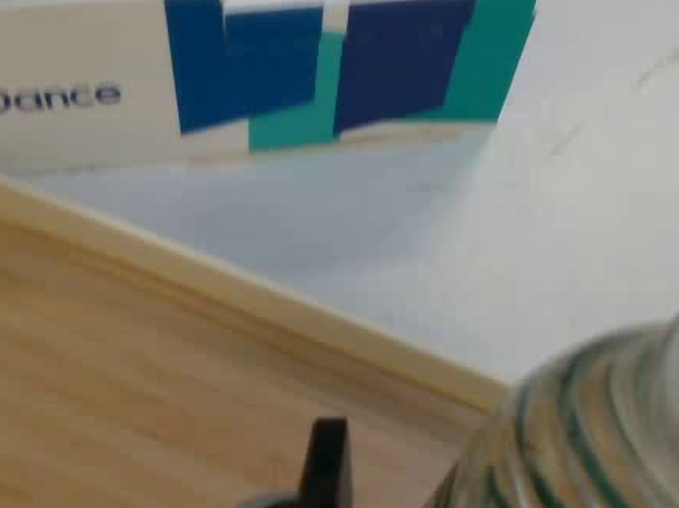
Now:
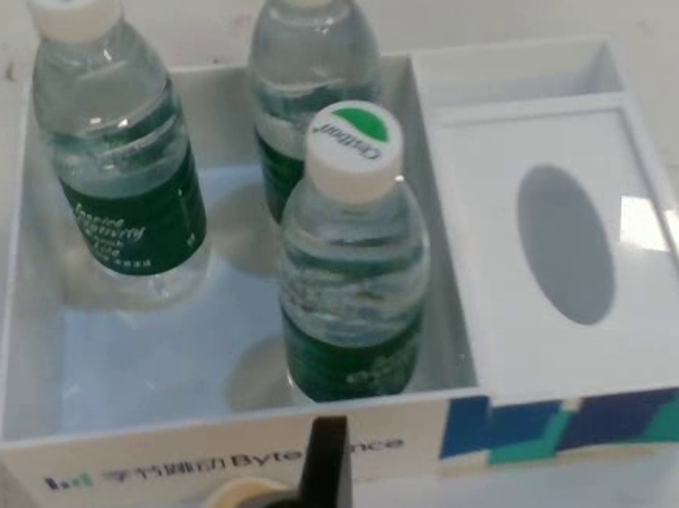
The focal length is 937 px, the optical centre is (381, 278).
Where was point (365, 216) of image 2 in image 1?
out of view
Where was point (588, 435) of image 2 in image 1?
[374, 101]
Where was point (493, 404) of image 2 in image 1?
[226, 10]
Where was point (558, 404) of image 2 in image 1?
[319, 17]
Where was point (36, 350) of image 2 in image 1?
out of view
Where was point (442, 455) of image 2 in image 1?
[183, 126]
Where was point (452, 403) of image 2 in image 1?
[170, 7]
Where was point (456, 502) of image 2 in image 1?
[208, 194]
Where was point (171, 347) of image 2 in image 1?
out of view
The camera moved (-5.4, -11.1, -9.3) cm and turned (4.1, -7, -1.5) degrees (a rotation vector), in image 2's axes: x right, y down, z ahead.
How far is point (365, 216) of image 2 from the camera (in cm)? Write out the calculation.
Match in image 1: out of view, so can't triangulate
Depth by eye: about 32.0 cm
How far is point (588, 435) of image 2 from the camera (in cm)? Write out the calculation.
Match in image 1: (374, 101)
Lens distortion: small
Without the rotation = (374, 101) rotated by (-4.1, 7, 1.5) degrees = (492, 170)
Disparity in y = 170 - 435 = -265 px
Pixels from centre = 170 - 278 = -108 px
Depth = (focal length * move down - pixels from centre * move ahead) / disparity = (937 * (-11.1) - (-108) * (-9.3)) / (-265) = (-10400.7 - 1004.4) / (-265) = -11405.1 / (-265) = 43.0 cm
